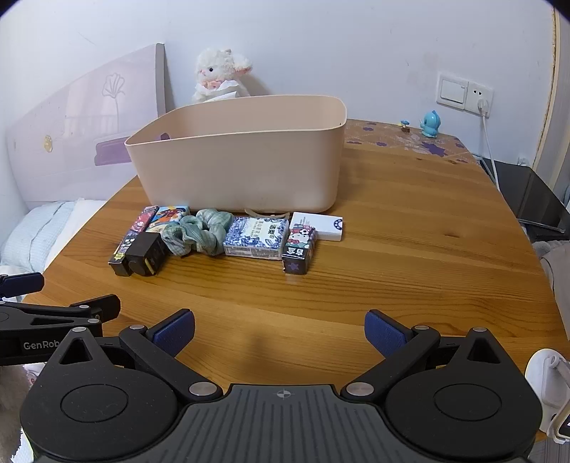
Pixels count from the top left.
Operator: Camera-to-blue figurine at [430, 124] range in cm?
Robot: 55.0
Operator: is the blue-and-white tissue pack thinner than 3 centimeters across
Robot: No
